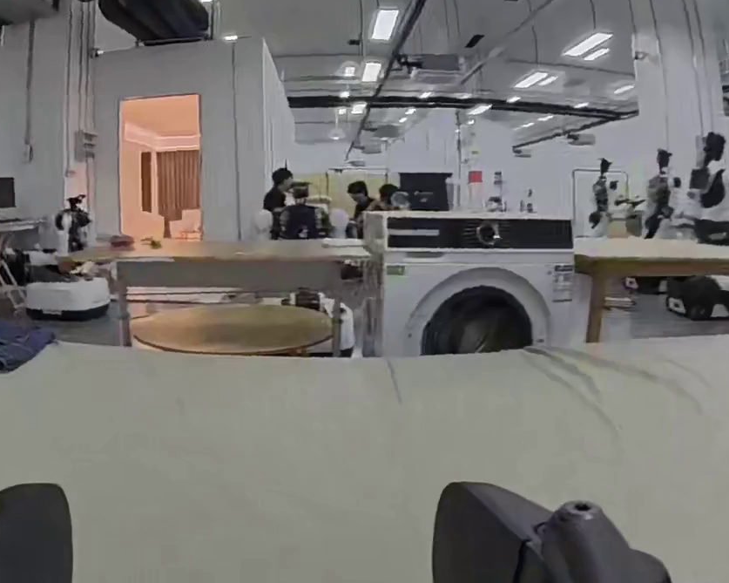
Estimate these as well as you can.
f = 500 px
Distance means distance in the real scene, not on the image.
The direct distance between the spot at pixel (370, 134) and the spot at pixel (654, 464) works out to 8.02 meters.
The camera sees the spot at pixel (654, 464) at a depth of 0.54 meters.
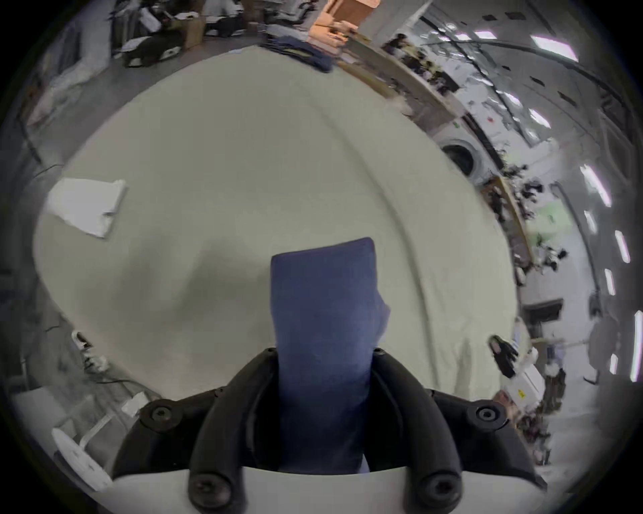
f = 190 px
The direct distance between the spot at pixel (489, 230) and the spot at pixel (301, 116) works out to 1.05 meters.
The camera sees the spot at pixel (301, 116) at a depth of 0.31 meters.
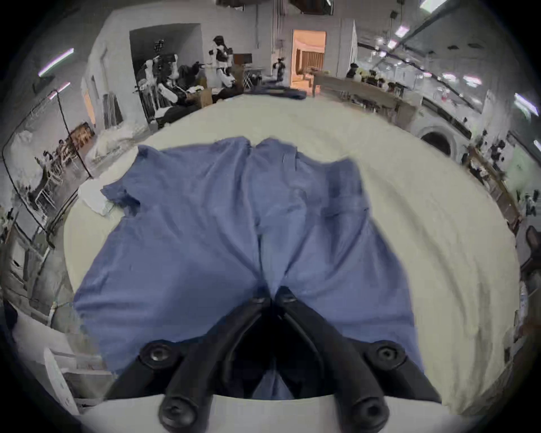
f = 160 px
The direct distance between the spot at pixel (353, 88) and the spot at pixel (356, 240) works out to 1.38 meters.
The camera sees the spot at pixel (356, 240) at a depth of 0.17 meters.
